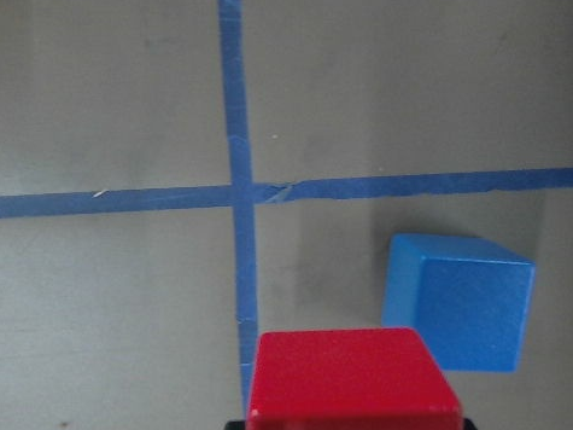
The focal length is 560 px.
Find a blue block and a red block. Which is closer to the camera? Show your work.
Blue block: at (461, 290), depth: about 22.6 cm
Red block: at (354, 428), depth: about 12.5 cm
Depths: 12.5 < 22.6
Closer: red block
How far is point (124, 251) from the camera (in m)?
0.260
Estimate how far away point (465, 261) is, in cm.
22.4
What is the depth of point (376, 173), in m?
0.263
